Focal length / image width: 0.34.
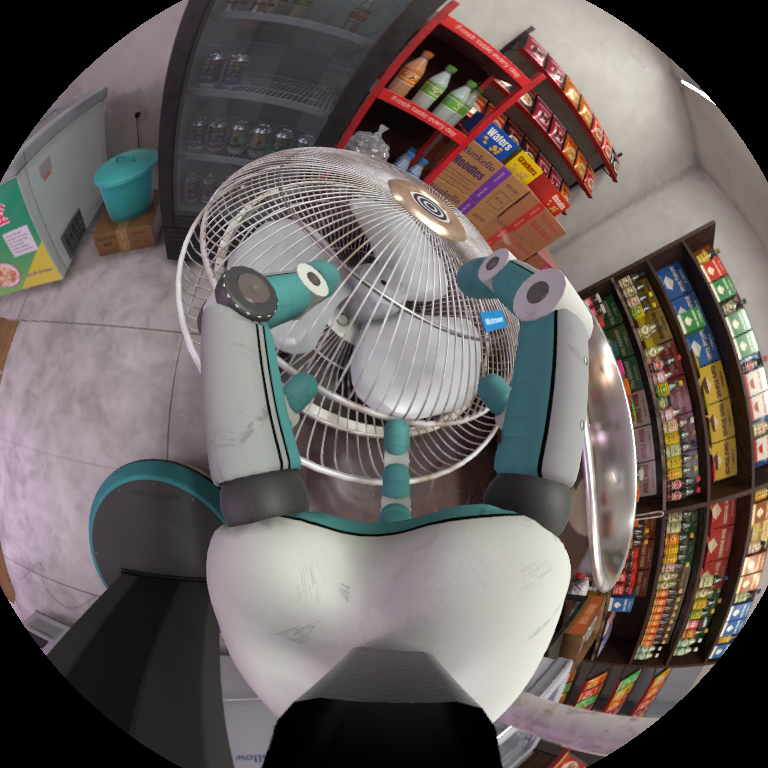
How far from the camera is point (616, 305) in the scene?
4.770 feet

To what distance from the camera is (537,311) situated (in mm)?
54

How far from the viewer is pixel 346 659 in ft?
0.055

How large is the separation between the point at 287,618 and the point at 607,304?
247.3 centimetres

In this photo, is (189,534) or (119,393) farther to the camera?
(119,393)

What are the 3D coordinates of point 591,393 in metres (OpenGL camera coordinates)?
(0.592, -0.027, -0.582)

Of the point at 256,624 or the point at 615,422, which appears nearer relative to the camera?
the point at 256,624

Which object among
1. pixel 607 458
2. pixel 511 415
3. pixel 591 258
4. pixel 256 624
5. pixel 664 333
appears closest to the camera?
pixel 256 624

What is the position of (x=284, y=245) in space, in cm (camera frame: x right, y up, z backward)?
(-10.9, 15.1, -24.4)

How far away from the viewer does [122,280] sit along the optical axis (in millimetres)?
692

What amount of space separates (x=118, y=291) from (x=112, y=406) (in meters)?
0.525

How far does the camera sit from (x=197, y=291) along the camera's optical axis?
89.8cm

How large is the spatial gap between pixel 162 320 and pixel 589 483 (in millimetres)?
1329

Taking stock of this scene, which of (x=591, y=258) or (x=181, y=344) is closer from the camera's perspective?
(x=181, y=344)

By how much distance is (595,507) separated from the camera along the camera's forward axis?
19.4cm

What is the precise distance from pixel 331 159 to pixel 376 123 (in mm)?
1015

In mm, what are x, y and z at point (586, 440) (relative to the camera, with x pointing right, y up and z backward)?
(212, -59, -212)

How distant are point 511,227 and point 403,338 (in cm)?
128.0

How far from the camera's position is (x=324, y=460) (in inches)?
9.82

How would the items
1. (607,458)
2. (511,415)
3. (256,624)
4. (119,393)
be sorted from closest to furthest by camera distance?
(256,624), (511,415), (607,458), (119,393)

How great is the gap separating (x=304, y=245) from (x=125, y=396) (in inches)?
38.85

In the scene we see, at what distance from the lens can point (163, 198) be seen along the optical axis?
52.2 cm

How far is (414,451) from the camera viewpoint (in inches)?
12.11
